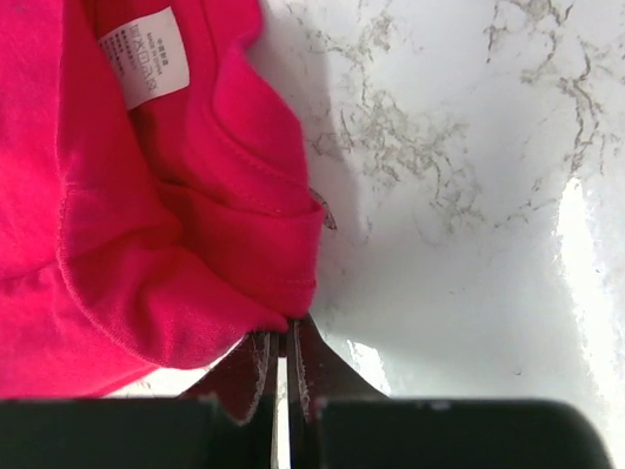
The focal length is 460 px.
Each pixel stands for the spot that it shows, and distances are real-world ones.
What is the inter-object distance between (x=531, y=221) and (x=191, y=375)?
13.3cm

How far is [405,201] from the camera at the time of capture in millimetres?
130

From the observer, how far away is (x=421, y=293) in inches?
5.31

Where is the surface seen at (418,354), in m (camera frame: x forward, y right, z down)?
(0.140, 0.032, 0.036)

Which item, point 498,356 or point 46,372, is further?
point 46,372

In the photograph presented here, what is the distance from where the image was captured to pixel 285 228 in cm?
13.5

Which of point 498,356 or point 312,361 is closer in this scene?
point 312,361

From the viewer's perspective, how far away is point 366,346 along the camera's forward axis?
146mm

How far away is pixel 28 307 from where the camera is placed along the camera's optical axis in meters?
0.188

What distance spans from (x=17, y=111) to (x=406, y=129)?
0.452ft

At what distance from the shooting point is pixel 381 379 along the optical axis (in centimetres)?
14.7

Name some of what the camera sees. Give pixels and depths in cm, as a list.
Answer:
- red hem [258, 279]: 13.8 cm
- white neck tag [144, 55]: 13.8 cm

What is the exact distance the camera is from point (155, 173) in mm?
146

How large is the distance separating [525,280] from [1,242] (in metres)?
0.195

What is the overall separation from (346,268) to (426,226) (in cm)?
2.8

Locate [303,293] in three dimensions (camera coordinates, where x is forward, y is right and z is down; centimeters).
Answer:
(13.8, -0.3, 1.8)

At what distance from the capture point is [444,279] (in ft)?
0.431

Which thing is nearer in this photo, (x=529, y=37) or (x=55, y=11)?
(x=529, y=37)
